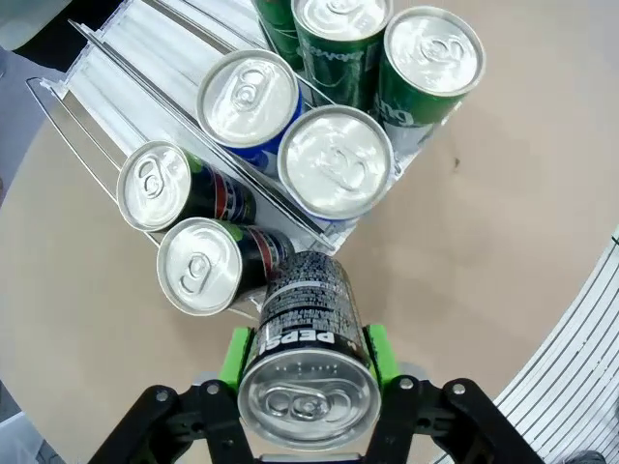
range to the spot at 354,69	183 millimetres
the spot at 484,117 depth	280 millimetres
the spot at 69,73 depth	317 millimetres
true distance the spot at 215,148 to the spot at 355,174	187 millimetres
